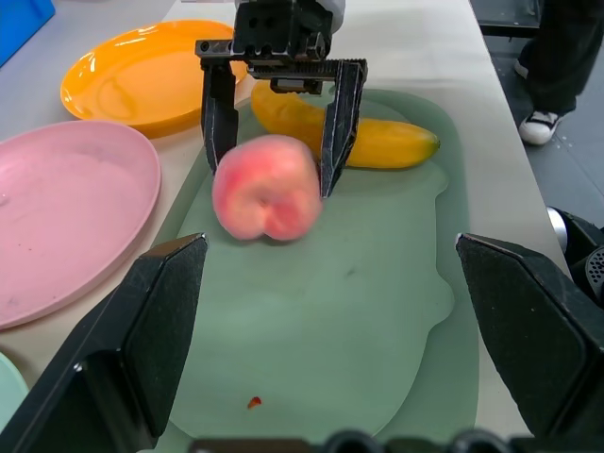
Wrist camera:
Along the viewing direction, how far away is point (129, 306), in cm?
~6.6 centimeters.
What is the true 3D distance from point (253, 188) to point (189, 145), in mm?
~140 millimeters.
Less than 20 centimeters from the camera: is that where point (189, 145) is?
Nope.
